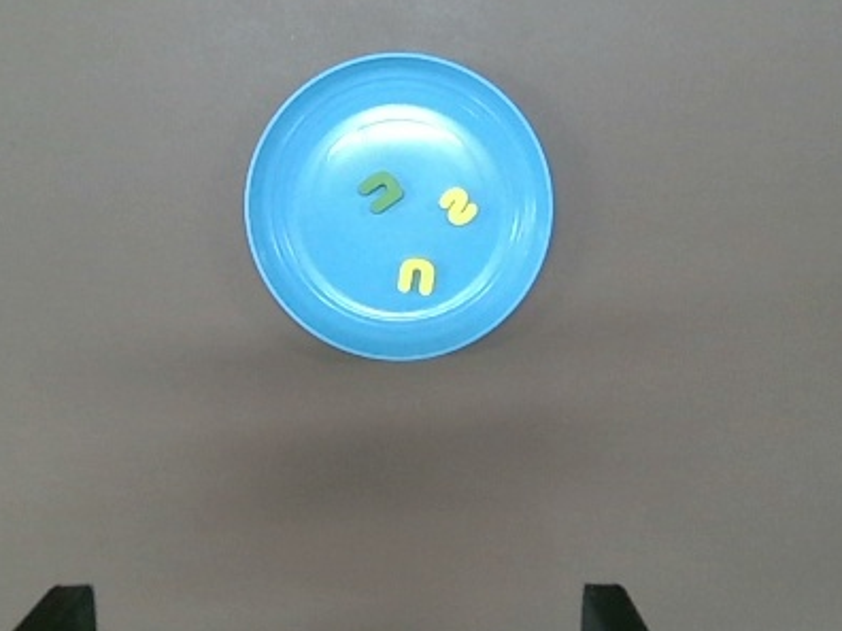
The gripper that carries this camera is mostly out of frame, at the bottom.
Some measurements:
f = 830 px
How far should you strafe to line up with the blue plate @ x=398, y=188 (cm)? Tell me briefly. 1.3 cm right, roughly.
In the wrist camera's image, what's the vertical gap between the blue plate @ x=398, y=188 and the gripper's pointing direction (cm)? Answer in a sentence. Move 9.7 cm up.
Measured only along the gripper's pointing direction, how far away from the fingertips is the blue plate @ x=398, y=188 (cm)? Tell me briefly. 38.8 cm more.
